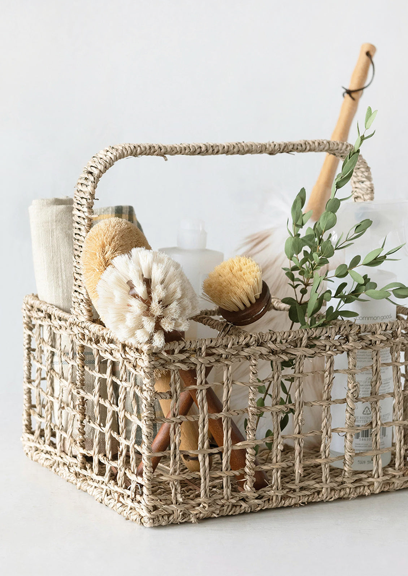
depth of the tan bristle brush @ x=118, y=302	921mm
line length the clear plastic bottle @ x=365, y=382 to the rolled white cloth @ x=59, y=297	313mm
est. distance the tan bristle brush @ x=118, y=302 to the white soap bottle @ x=195, y=265	205mm
distance camera to the white soap bottle @ x=195, y=265	1113mm
the rolled white cloth @ x=59, y=297 camera distance	1096mm
the surface at x=70, y=76 / the surface at x=321, y=123 distance	344mm
depth reading for the surface at x=308, y=109	1485mm
distance from camera to the clear plastic bottle @ x=365, y=382	1040mm
